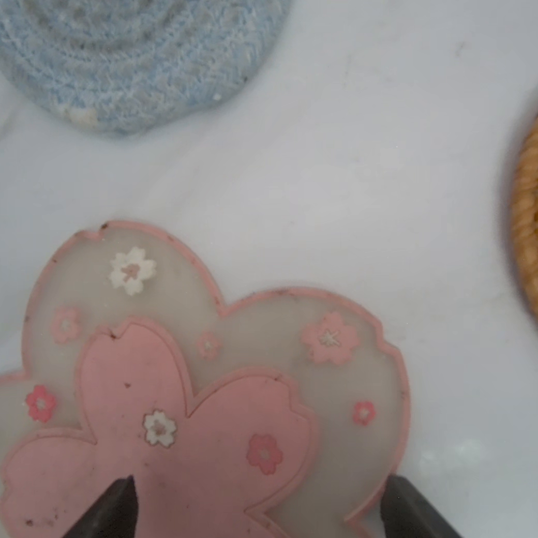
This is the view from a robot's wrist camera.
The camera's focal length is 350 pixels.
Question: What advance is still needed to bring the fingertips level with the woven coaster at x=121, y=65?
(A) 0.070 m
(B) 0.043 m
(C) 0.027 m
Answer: A

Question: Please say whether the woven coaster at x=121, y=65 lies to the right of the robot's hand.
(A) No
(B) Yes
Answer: A

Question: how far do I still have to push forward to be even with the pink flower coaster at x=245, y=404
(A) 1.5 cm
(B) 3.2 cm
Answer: A

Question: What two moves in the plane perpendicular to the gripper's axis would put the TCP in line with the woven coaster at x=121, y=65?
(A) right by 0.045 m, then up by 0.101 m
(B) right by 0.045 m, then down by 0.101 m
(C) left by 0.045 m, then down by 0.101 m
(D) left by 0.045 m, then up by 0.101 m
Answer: D

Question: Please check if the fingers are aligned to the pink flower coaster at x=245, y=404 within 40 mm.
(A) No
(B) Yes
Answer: B

